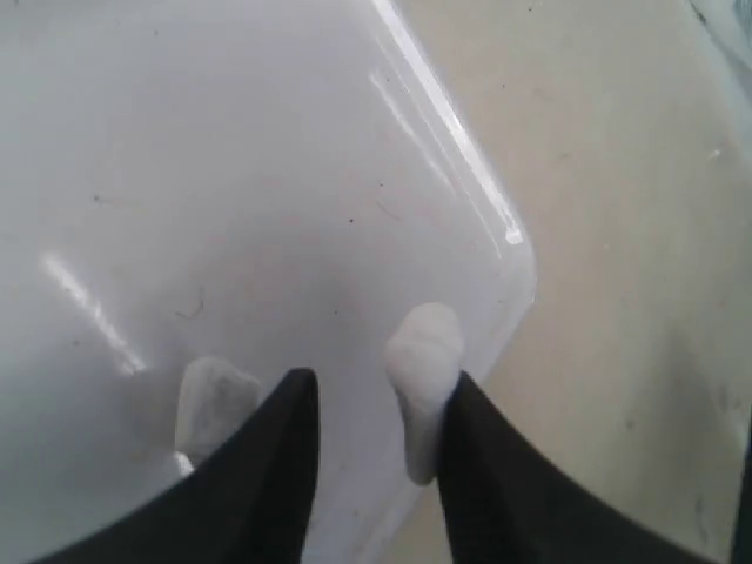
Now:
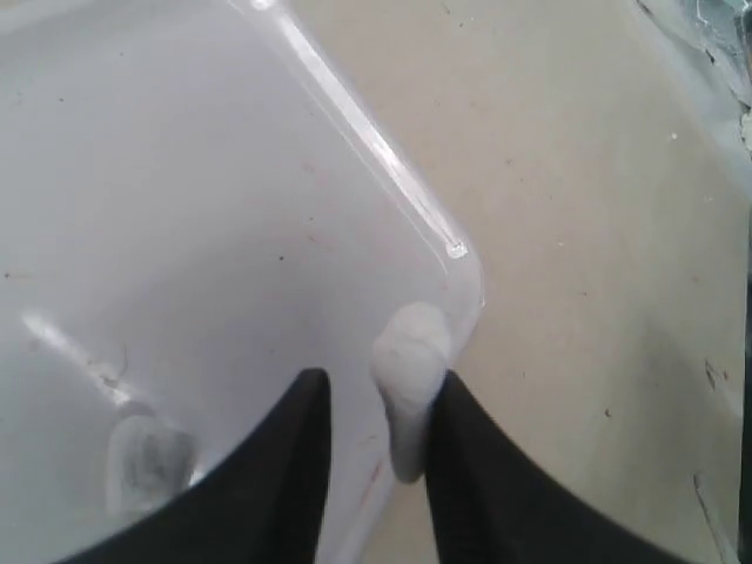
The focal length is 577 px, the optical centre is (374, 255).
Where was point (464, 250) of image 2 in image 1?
[520, 238]
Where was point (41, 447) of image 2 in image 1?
[119, 375]
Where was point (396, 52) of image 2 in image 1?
[471, 27]
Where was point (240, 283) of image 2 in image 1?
[312, 239]
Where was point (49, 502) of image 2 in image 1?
[123, 432]
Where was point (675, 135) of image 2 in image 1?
[718, 152]
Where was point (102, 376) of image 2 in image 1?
[179, 313]
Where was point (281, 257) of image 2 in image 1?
[351, 219]
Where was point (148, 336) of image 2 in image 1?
[225, 279]
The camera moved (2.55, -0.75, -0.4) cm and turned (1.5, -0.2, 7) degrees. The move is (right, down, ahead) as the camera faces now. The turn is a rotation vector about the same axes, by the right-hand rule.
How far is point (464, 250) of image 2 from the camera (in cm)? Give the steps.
Match in image 1: (520, 238)
Lens distortion: small
Corrected for the turn = (520, 238) rotated by (-1.5, 0.2, -7) degrees = (520, 235)
Disparity in x = 520 − 464 = 56 px
Pixels from centre = 520 − 374 = 146 px
Depth = (focal length × move right − pixels from centre × move ahead) ÷ disparity = (577 × 2.55 − 146 × (-0.4)) ÷ 56 = (1471.35 − (-58.4)) ÷ 56 = 1529.75 ÷ 56 = 27.3 cm
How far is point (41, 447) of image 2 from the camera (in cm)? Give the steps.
Match in image 1: (119, 375)
Lens distortion: small
Corrected for the turn = (119, 375) rotated by (-1.5, 0.2, -7) degrees = (137, 421)
Disparity in x = 137 − 41 = 96 px
Pixels from centre = 137 − 374 = -237 px
Depth = (focal length × move right − pixels from centre × move ahead) ÷ disparity = (577 × 2.55 − (-237) × (-0.4)) ÷ 96 = (1471.35 − 94.8) ÷ 96 = 1376.55 ÷ 96 = 14.3 cm
